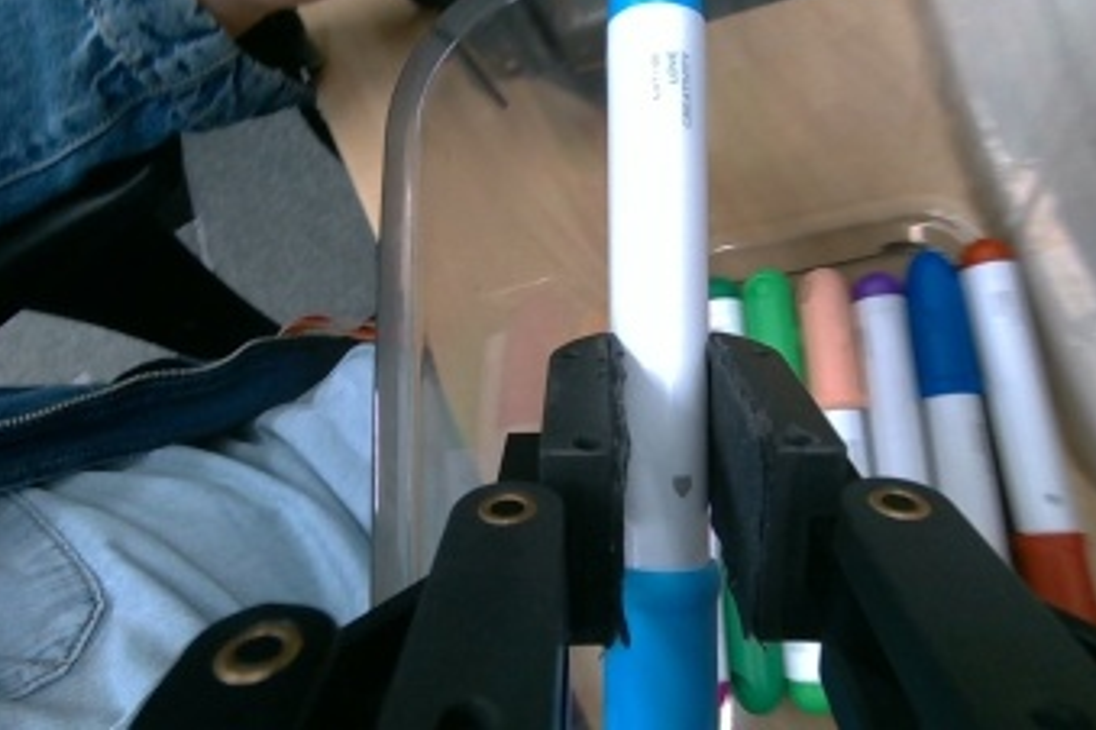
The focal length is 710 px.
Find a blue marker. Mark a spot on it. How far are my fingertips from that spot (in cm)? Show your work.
Where the fingertips would meet: pixel (655, 383), depth: about 11.2 cm
Blue marker: pixel (942, 337), depth: about 21.0 cm
Ahead = object depth - fingertip depth = 21.0 - 11.2 = 9.8 cm
Right of the fingertips: about 9.3 cm
Down from the fingertips: about -0.8 cm
Distance = sqrt(ahead^2 + right^2 + down^2) = sqrt(9.8^2 + 9.3^2 + (-0.8)^2) = 13.5 cm
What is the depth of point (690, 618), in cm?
9.2
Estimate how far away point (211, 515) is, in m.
0.30
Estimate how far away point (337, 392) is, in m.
0.37
